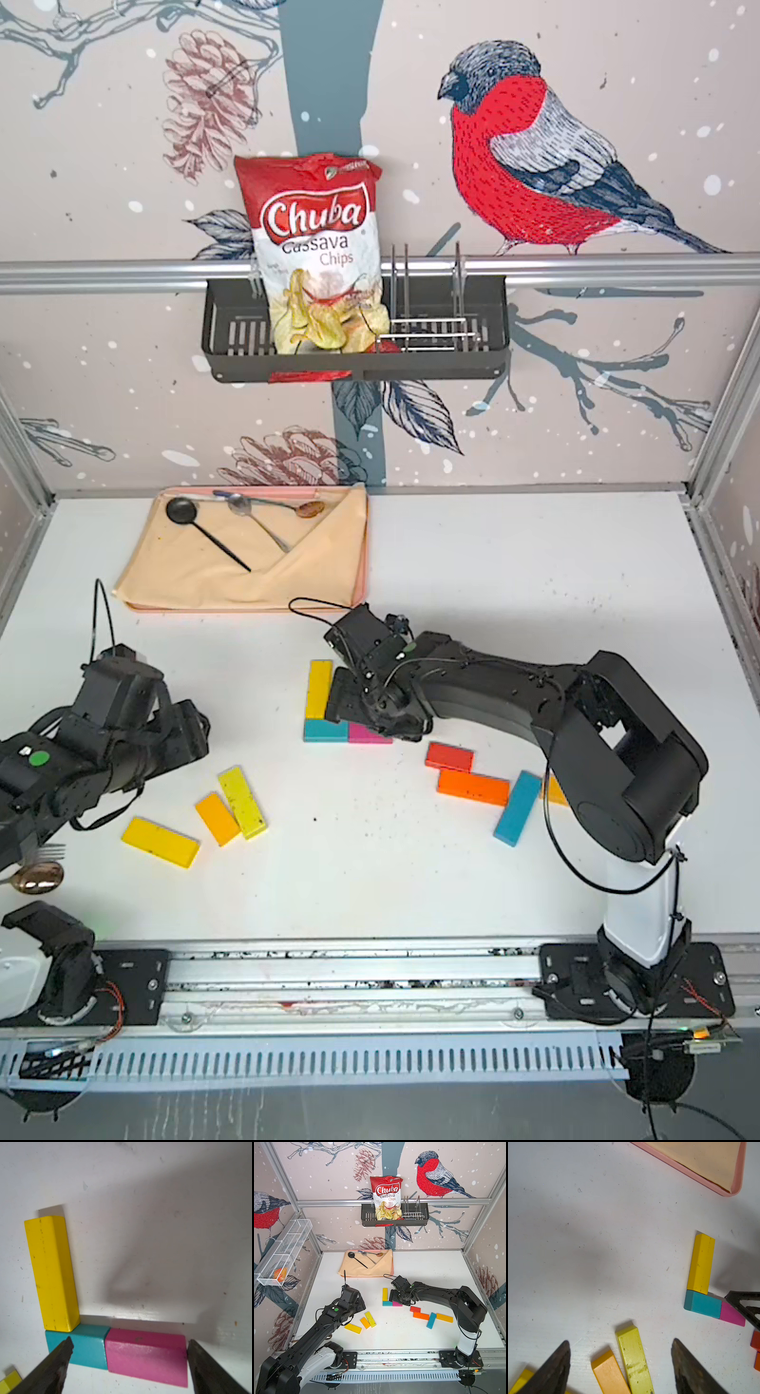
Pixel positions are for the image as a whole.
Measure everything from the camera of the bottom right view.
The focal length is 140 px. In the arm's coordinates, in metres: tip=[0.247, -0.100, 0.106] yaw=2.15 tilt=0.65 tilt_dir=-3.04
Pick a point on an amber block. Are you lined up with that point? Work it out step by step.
Amber block: pixel (608, 1373)
Going straight down, the gripper lands at: (595, 1314)
Error right in the picture ≈ 0.013 m
Error up in the picture ≈ -0.062 m
Picture right, in the arm's axes = (cos(yaw), sin(yaw)) = (cos(2.15), sin(2.15)) = (-0.547, 0.837)
Picture up, in the arm's axes = (-sin(yaw), cos(yaw)) = (-0.837, -0.547)
Move = error right × picture right + error up × picture up = 0.013 × (-0.547, 0.837) + (-0.062) × (-0.837, -0.547) = (0.045, 0.045) m
New position = tip + move = (0.247, -0.100) + (0.045, 0.045) = (0.292, -0.055) m
Distance to move = √(0.045² + 0.045²) = 0.064 m
Lined up (within 0.02 m)? 0.064 ≥ 0.02, so no
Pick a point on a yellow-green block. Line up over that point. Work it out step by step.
Yellow-green block: pixel (633, 1360)
Going straight down, the gripper lands at: (595, 1314)
Error right in the picture ≈ 0.047 m
Error up in the picture ≈ -0.053 m
Picture right, in the arm's axes = (cos(yaw), sin(yaw)) = (cos(2.15), sin(2.15)) = (-0.547, 0.837)
Picture up, in the arm's axes = (-sin(yaw), cos(yaw)) = (-0.837, -0.547)
Move = error right × picture right + error up × picture up = 0.047 × (-0.547, 0.837) + (-0.053) × (-0.837, -0.547) = (0.019, 0.068) m
New position = tip + move = (0.247, -0.100) + (0.019, 0.068) = (0.266, -0.032) m
Distance to move = √(0.019² + 0.068²) = 0.071 m
Already lined up (within 0.02 m)? 0.071 ≥ 0.02, so no
